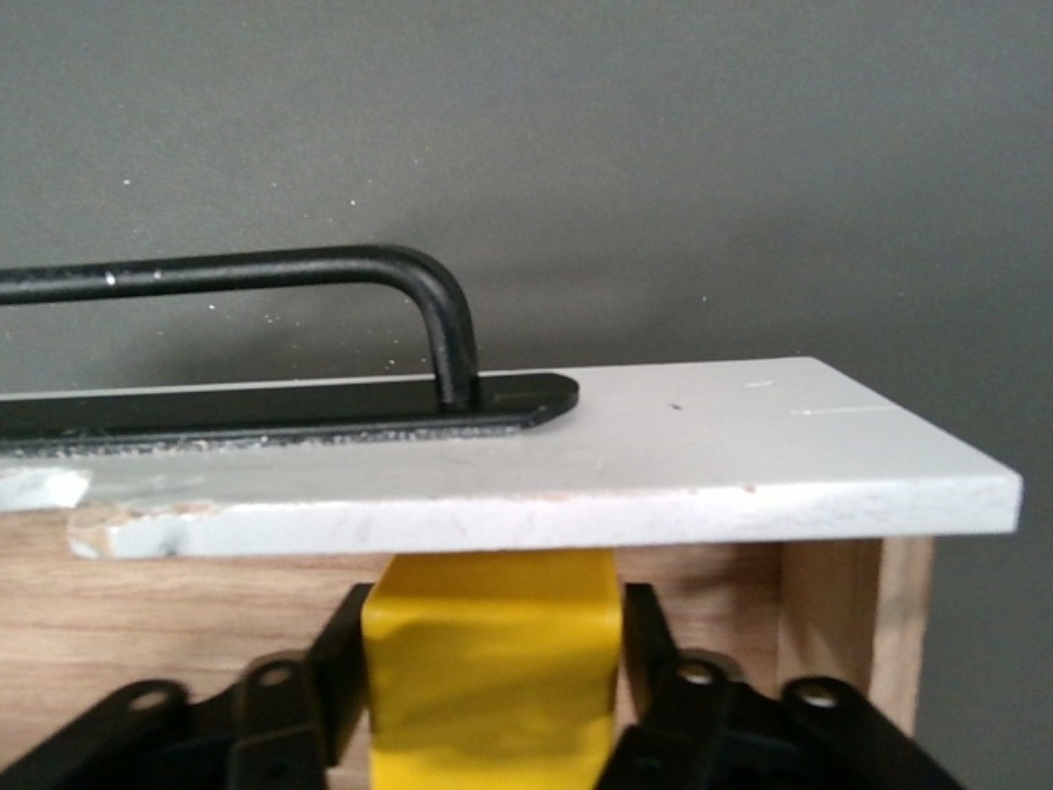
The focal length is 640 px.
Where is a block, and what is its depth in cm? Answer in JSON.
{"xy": [491, 649], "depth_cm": 12.0}
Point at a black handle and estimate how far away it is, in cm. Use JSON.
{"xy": [418, 275], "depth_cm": 11.9}
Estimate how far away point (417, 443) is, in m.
0.11
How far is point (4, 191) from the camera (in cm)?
25.8
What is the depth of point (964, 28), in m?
0.23
